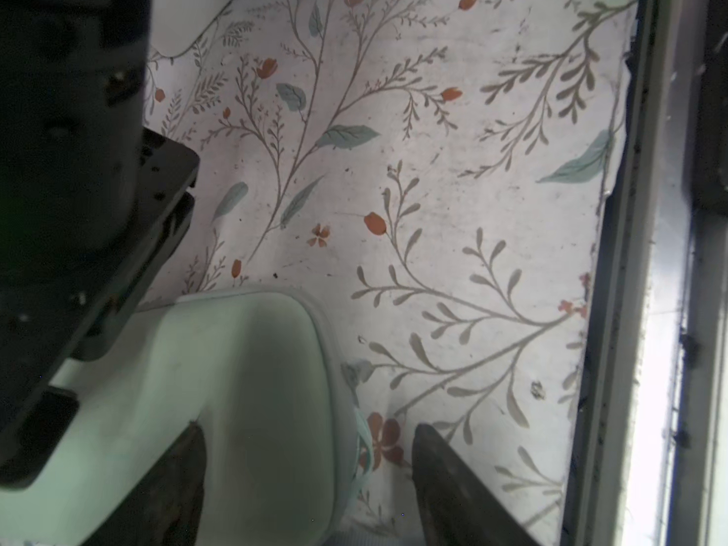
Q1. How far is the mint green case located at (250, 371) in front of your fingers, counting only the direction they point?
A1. 2.1 centimetres from the fingertips.

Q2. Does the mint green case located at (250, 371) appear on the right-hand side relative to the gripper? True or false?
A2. false

